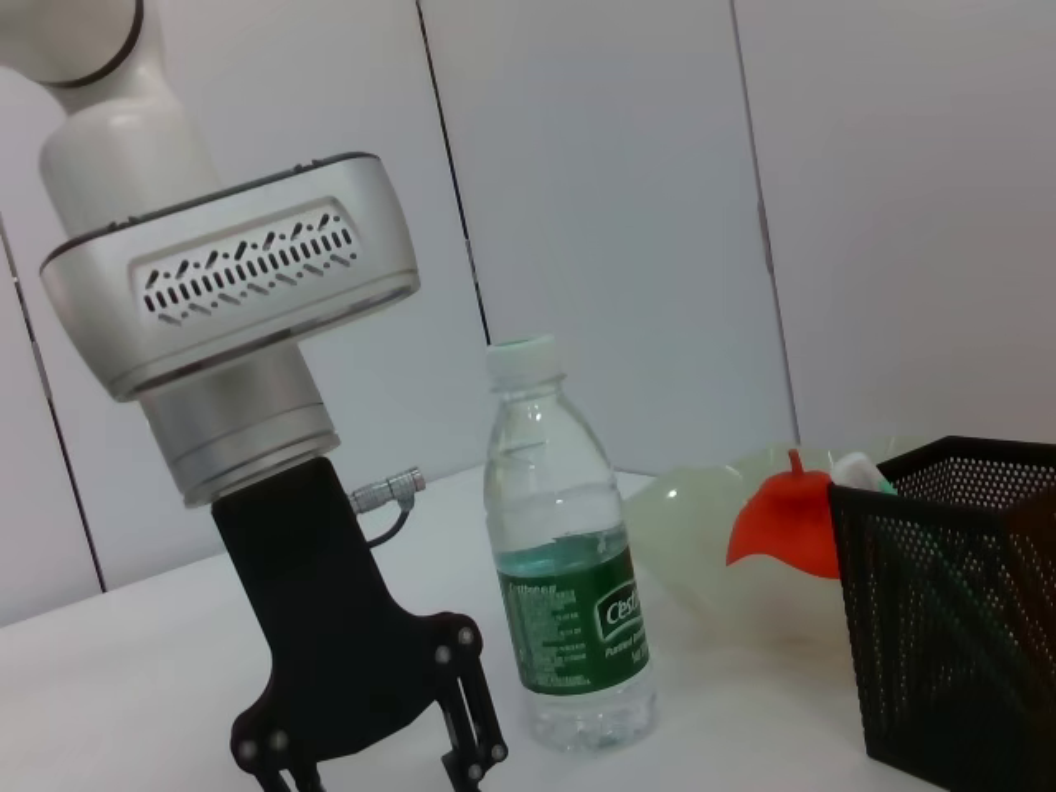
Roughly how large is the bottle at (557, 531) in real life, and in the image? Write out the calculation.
Physical span: about 17.6 cm
Edges: (520, 343), (601, 747)
Span in the image = sqrt((601 - 520)^2 + (747 - 343)^2) = 412 px
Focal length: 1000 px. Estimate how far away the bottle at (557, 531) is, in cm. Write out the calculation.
Distance = focal length * physical span / span in the image = 1000 * 17.6 / 412 = 42.7 cm
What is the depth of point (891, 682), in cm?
36.6
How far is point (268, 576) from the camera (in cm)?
33.1
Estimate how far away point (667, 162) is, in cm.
74.9
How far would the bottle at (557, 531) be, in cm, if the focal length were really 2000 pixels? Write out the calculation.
Distance = focal length * physical span / span in the image = 2000 * 17.6 / 412 = 85.4 cm
